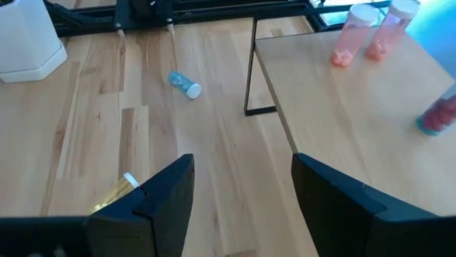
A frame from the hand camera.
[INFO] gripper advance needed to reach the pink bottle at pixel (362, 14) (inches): 6.8
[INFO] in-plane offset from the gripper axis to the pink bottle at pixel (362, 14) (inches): 5.0 right, 2.6 up
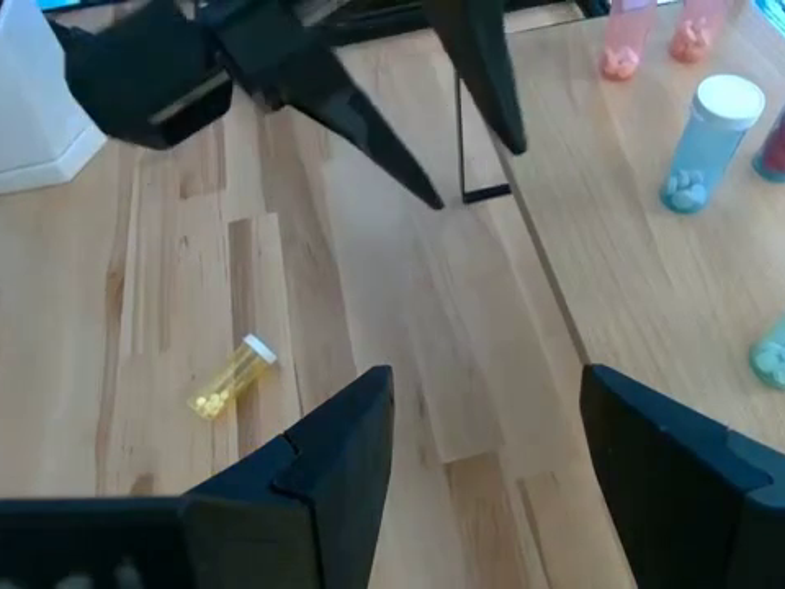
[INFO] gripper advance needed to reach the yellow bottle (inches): 9.5
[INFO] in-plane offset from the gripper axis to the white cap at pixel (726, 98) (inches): 4.1 right, 2.2 up
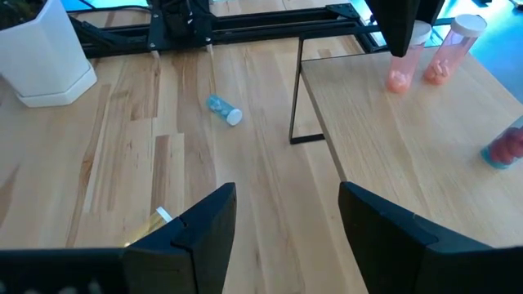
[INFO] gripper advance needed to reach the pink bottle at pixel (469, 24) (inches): 6.0
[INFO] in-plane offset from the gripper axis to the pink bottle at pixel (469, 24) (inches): 6.4 right, 2.9 up
